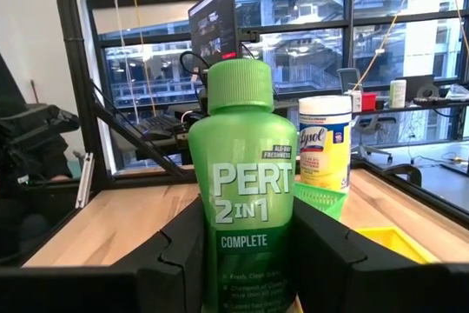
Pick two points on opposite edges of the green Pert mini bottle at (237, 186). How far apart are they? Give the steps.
Real size: about 2.9 cm
Edge pixels: (199, 186), (293, 186)
Size in the image = 293 - 199 = 94 px
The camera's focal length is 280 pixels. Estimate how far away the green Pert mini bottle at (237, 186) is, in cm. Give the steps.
Distance from the camera = focal length * real size / size in the image = 280 * 2.9 / 94 = 8.6 cm
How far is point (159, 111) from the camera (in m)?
3.576
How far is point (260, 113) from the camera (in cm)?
8.8
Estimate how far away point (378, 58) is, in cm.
349.3
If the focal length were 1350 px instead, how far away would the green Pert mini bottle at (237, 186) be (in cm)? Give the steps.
Distance from the camera = focal length * real size / size in the image = 1350 * 2.9 / 94 = 41.6 cm
